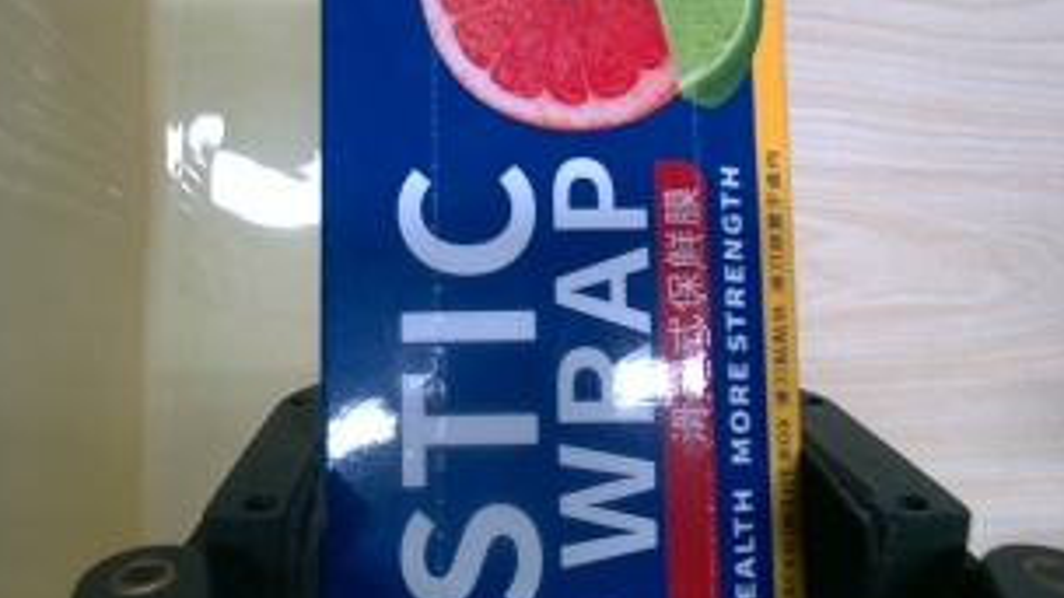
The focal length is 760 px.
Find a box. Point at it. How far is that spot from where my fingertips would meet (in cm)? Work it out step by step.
Where the fingertips would meet: at (537, 438), depth ≈ 11.4 cm
Box: at (561, 589), depth ≈ 8.0 cm
Forward = object depth - fingertip depth = 8.0 - 11.4 = -3.4 cm
Right of the fingertips ≈ 0.0 cm
Down from the fingertips ≈ 1.4 cm
Straight-line distance = √(forward² + right² + down²) = √((-3.4)² + 0.0² + 1.4²) = 3.7 cm
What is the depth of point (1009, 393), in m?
0.39
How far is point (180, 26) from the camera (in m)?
0.29
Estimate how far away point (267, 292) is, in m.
0.31
